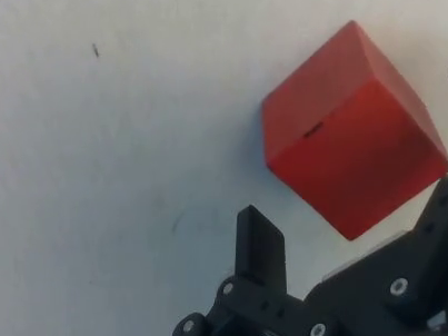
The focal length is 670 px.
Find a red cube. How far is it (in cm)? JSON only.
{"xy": [355, 129], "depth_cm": 22.9}
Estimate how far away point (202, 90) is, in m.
0.274
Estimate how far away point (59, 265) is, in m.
0.325
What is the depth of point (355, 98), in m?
0.221
